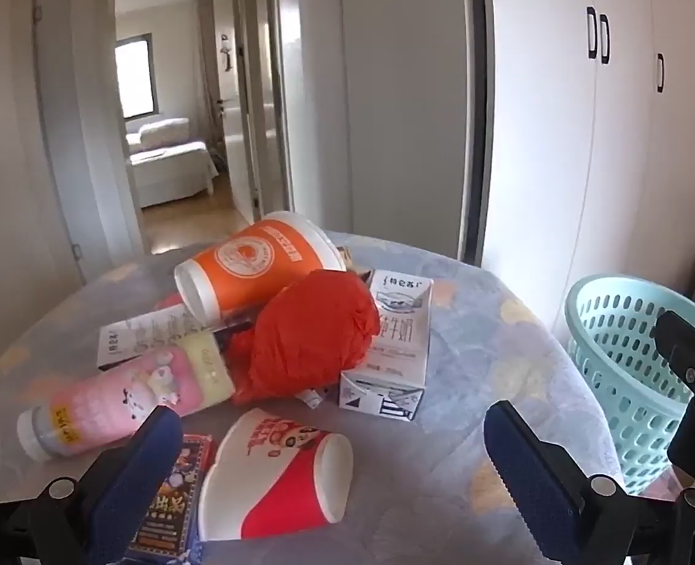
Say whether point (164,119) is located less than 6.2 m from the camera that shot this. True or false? true
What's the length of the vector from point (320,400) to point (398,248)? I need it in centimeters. 24.6
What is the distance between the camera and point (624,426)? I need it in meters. 0.280
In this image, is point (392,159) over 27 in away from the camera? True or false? true
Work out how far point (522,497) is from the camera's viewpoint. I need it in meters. 0.076
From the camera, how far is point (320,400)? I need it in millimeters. 253
